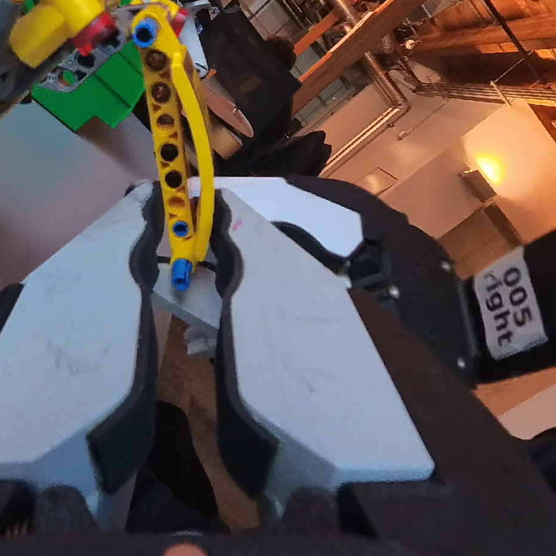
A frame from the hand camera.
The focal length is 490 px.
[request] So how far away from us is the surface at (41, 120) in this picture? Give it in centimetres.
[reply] 34 centimeters
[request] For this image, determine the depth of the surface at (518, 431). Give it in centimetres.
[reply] 301 centimeters
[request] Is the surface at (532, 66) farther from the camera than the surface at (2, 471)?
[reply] yes
